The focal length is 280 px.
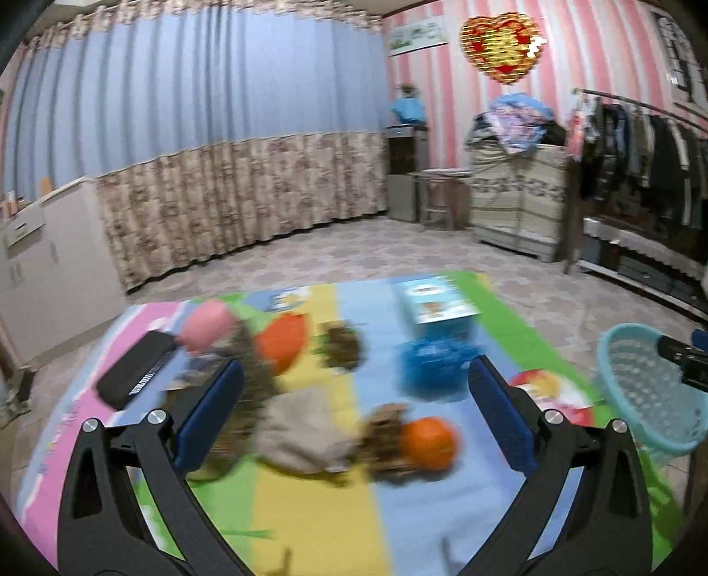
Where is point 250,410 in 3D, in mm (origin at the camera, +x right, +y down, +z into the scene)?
(-93, 110, 217)

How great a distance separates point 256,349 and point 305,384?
0.08 meters

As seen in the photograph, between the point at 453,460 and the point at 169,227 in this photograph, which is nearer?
the point at 453,460

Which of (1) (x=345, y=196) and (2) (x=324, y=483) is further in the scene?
(1) (x=345, y=196)

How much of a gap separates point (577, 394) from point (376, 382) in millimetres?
238

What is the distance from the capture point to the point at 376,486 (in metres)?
0.18

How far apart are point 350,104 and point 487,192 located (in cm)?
165.5

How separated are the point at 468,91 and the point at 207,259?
2864 mm

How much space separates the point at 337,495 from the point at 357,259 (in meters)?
1.80

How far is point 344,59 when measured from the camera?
6.943ft

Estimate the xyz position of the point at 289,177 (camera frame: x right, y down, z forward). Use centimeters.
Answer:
(-59.1, -100.6, 233.7)

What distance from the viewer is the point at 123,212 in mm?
1467

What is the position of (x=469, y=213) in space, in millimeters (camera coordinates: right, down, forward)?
(1068, -686, 2333)

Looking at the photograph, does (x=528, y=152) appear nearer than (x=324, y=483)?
No

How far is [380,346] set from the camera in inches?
13.27

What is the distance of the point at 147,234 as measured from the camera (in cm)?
166.9

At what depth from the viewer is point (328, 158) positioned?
249.5 cm

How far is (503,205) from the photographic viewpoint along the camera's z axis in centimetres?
179.4

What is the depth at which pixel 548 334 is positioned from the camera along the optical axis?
100.6cm

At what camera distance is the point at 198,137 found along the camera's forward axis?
1669mm

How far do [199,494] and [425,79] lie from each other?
128.44 inches

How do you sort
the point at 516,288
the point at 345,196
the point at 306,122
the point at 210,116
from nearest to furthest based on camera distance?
the point at 516,288
the point at 210,116
the point at 306,122
the point at 345,196

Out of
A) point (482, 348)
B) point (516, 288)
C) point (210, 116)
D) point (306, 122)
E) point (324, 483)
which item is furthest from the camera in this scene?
point (306, 122)
